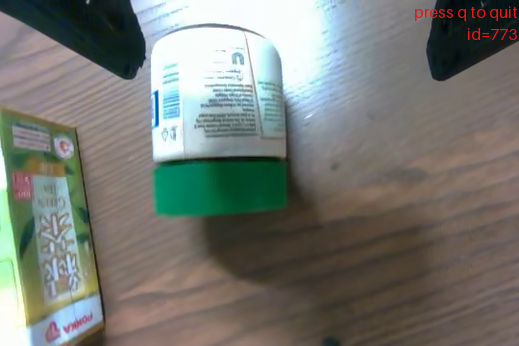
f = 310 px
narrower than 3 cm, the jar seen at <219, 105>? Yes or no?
No
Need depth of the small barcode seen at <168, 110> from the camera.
About 13.6 cm
